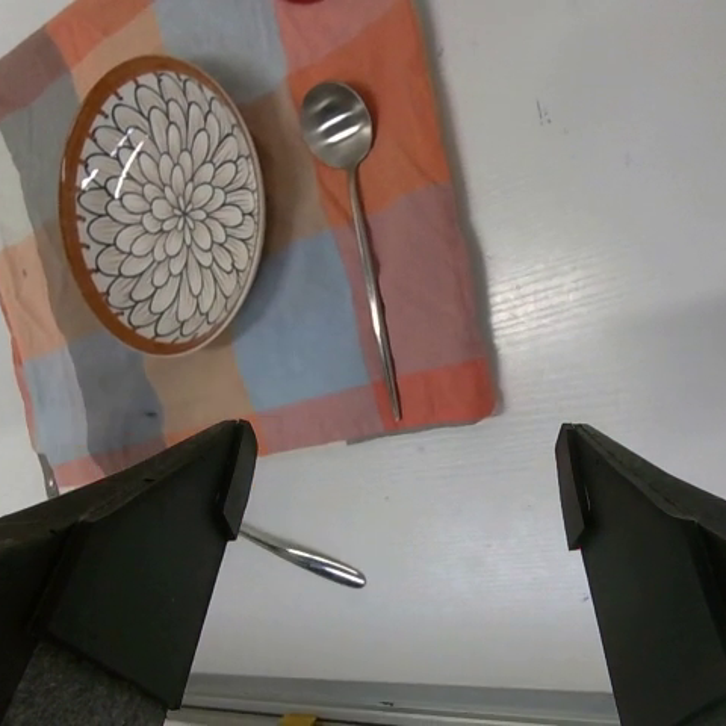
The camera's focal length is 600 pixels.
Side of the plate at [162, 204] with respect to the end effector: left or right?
left
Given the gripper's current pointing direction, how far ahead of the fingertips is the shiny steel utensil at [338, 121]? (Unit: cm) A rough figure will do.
around 26 centimeters
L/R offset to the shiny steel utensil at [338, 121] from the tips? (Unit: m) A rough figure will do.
left by 0.05 meters
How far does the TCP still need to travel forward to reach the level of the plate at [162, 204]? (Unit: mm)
around 293 millimeters
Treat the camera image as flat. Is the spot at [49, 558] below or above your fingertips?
below
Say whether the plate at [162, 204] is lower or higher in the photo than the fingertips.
higher
